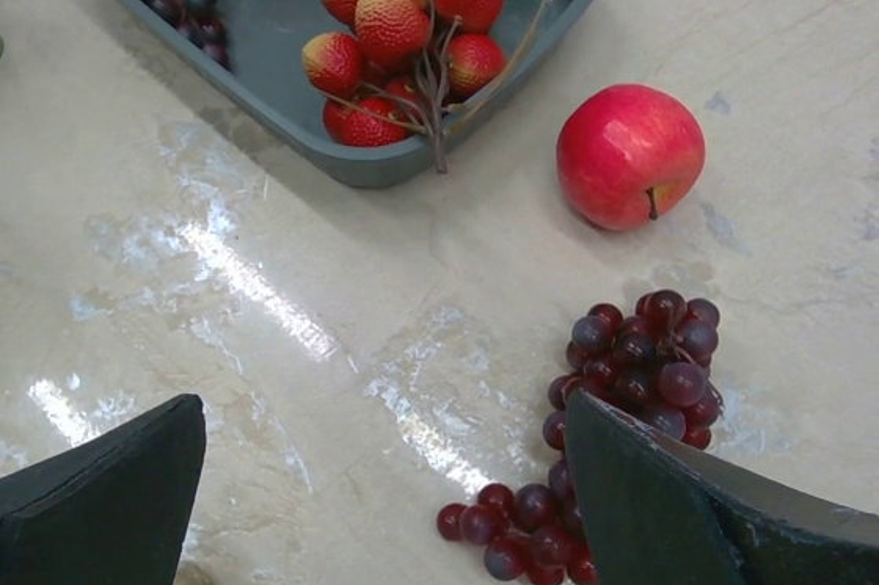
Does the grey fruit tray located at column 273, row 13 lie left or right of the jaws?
Left.

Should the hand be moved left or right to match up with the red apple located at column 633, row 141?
Right.

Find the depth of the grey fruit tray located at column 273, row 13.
448mm.

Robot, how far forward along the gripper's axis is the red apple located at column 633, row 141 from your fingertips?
203mm.

